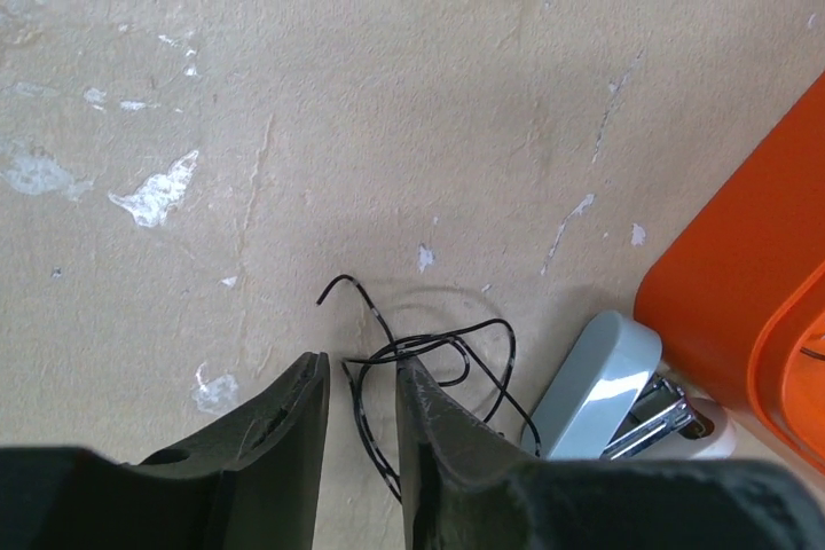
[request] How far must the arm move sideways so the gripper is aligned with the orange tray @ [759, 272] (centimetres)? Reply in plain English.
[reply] 10.5 centimetres right, roughly.
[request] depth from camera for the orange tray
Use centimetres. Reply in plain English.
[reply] The orange tray sits about 12.7 centimetres away.
